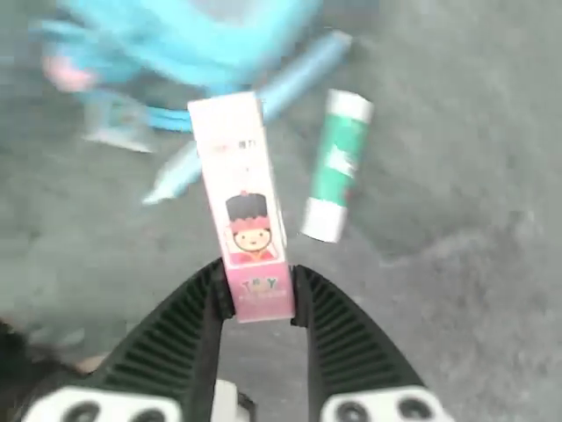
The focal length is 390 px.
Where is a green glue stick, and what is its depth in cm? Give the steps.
Position in the image: (348, 113)
Edges: (322, 241), (352, 93)
Span in pixels = sqrt((352 - 322)**2 + (241 - 93)**2) = 151 px
Real span ~ 8.7 cm
Distance from the camera = focal length * real span / span in pixels = 390 * 8.7 / 151 = 22.5 cm
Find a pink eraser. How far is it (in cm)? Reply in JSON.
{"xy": [226, 122], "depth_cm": 10.4}
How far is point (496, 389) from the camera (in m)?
0.275
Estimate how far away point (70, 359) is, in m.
0.245
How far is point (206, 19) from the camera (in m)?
0.218
